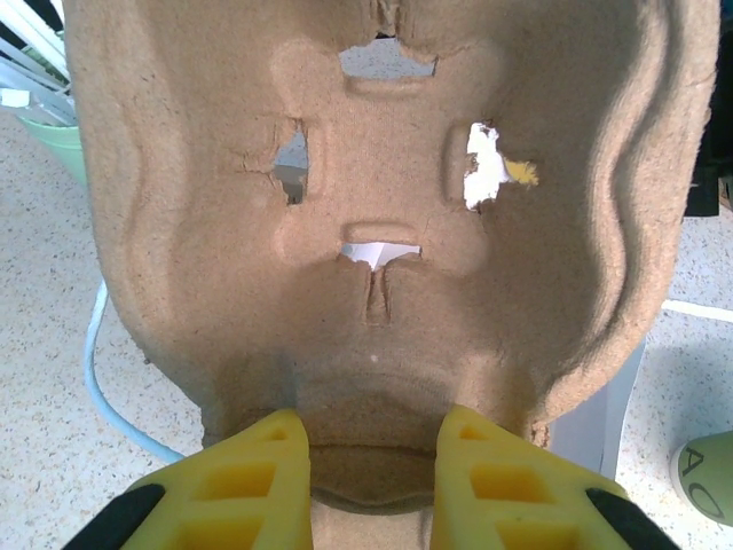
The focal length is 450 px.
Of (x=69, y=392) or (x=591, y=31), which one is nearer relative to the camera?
(x=591, y=31)

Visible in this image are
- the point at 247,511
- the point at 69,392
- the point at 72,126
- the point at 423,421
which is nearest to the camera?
the point at 247,511

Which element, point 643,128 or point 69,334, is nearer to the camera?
point 643,128

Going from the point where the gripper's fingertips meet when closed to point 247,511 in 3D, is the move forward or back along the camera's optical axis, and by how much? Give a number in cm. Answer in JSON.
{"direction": "back", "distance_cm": 3.5}

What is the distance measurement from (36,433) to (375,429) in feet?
1.349

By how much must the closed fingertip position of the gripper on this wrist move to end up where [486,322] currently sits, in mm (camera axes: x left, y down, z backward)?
(-25, -24, -4)

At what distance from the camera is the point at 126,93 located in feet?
0.232

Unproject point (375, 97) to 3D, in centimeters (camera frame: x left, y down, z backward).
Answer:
(-0.2, -4.1, -10.5)

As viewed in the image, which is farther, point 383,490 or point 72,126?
point 72,126

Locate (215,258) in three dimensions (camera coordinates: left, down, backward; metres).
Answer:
(0.031, -0.003, -0.092)

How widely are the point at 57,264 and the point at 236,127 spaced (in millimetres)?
437

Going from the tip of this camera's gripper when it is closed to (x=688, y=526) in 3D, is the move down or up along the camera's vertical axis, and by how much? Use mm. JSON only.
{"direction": "down", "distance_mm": 172}

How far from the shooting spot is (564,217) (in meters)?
0.085

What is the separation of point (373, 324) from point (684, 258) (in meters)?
0.499

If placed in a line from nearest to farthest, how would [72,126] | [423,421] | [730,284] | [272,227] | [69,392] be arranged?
[423,421]
[272,227]
[72,126]
[69,392]
[730,284]

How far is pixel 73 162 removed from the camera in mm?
339

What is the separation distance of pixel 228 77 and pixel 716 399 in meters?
0.497

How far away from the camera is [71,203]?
45.9cm

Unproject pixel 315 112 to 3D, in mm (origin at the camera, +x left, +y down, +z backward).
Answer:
(12, -38, -106)

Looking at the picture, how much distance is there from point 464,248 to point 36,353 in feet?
1.435

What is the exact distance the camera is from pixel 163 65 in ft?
0.240

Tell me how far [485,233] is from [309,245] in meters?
0.043

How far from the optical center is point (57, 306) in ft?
1.359

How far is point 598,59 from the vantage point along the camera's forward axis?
0.076m

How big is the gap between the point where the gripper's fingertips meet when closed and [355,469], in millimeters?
8

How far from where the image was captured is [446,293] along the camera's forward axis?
103mm

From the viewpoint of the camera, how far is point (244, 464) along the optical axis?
0.231 feet
